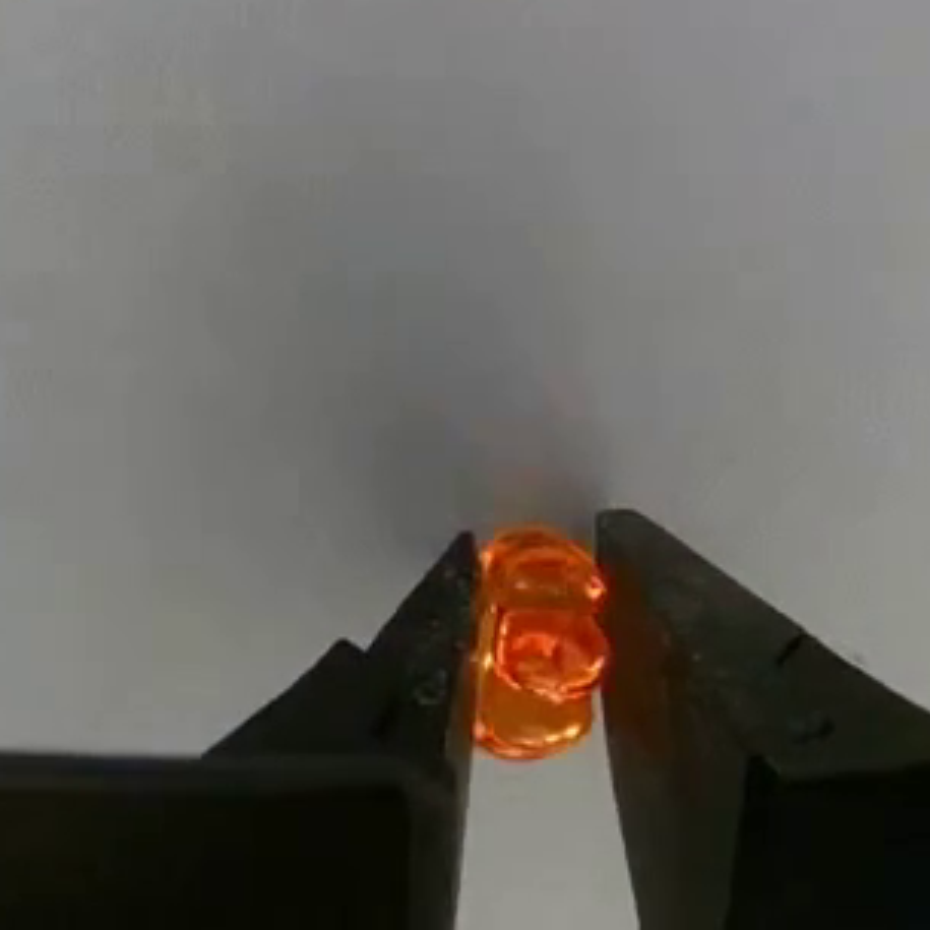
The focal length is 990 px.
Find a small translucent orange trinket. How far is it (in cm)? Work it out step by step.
Pixel: (535, 641)
Opposite edges: (541, 525), (541, 757)
Span in pixels = 757 - 525 = 232 px
Actual span: about 2.4 cm
Depth = focal length * actual span / span in pixels = 990 * 2.4 / 232 = 10.2 cm
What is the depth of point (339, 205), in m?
0.102
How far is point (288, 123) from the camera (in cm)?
9.9
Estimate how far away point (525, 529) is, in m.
0.116
